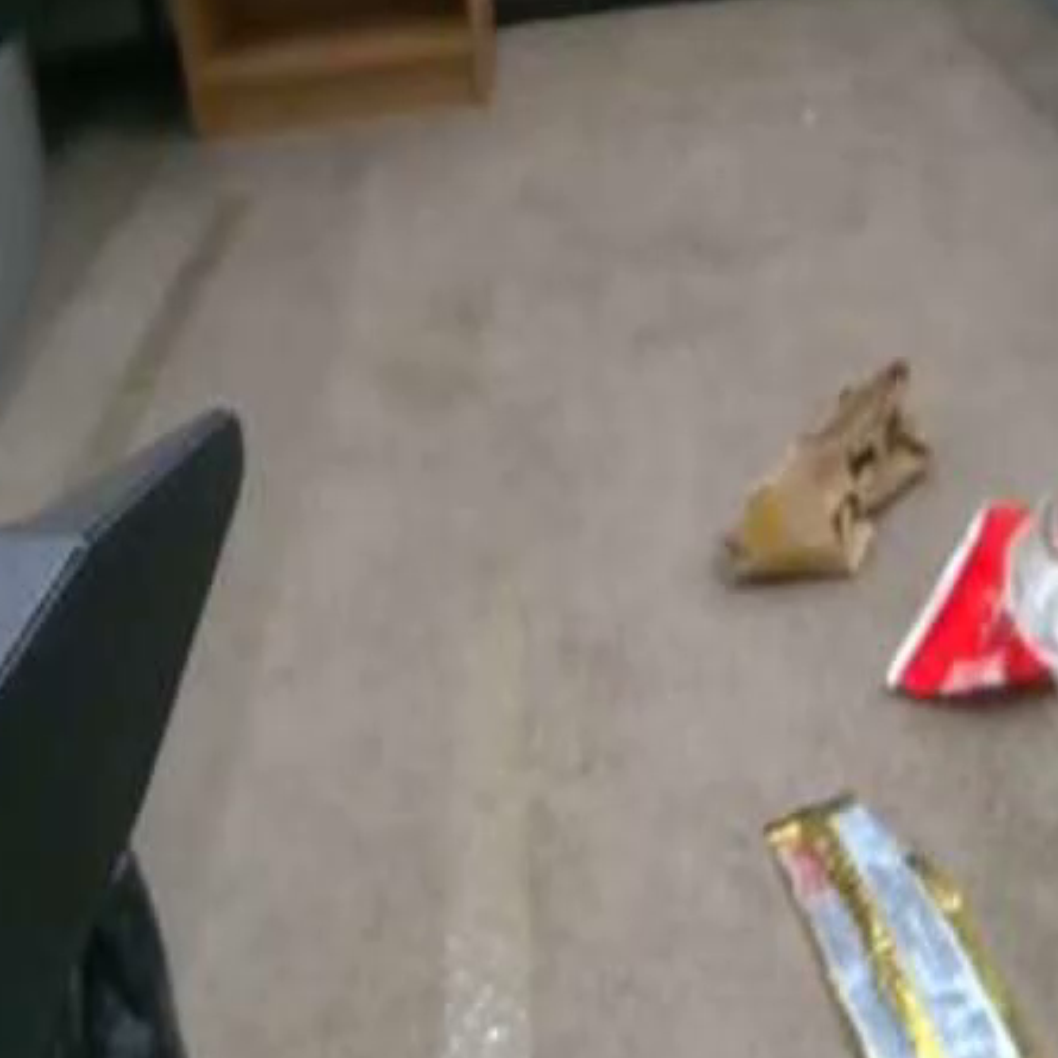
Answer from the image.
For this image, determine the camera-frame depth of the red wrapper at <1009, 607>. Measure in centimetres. Somewhere near 66.6 cm.
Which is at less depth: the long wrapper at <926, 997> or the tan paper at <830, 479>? The long wrapper is closer.
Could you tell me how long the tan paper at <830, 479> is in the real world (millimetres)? Roughly 161 mm.
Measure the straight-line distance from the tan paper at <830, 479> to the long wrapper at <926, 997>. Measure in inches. ~12.0 in
